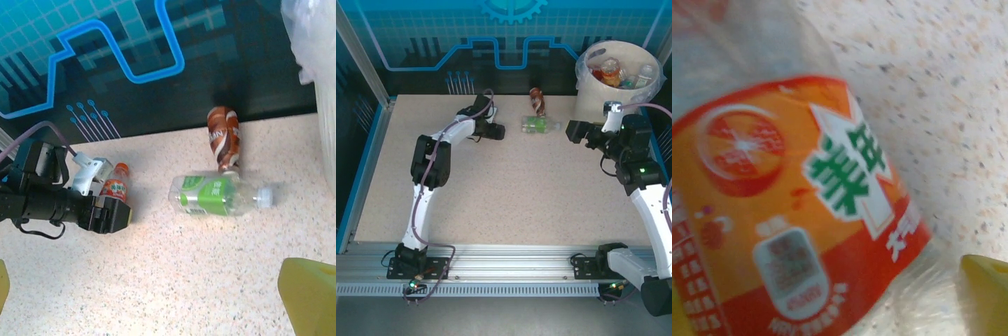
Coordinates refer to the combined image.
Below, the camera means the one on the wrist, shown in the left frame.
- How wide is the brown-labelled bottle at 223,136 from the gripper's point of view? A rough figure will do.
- 5 cm
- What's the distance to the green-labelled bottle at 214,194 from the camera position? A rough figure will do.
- 43 cm
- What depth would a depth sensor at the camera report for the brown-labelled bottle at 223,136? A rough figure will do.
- 50 cm
